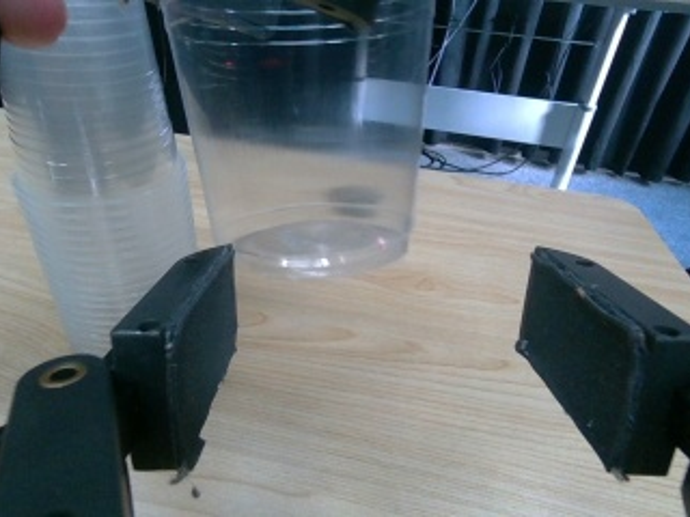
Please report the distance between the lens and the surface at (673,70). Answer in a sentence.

The distance between the lens and the surface at (673,70) is 1.78m.

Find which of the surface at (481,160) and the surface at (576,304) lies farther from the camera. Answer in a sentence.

Between the surface at (576,304) and the surface at (481,160), the one that lies farther from the camera is the surface at (481,160).

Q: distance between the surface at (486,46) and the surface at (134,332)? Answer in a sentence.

The vector from the surface at (486,46) to the surface at (134,332) has a length of 2.09m.

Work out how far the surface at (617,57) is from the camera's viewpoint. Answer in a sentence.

Along the camera's viewing axis, the surface at (617,57) is 1.82m out.

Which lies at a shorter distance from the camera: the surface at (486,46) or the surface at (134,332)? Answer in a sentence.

Weighing the surface at (486,46) against the surface at (134,332) for camera distance, the nearer is the surface at (134,332).

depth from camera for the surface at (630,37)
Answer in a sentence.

In camera coordinates, the surface at (630,37) has a depth of 1.77m.

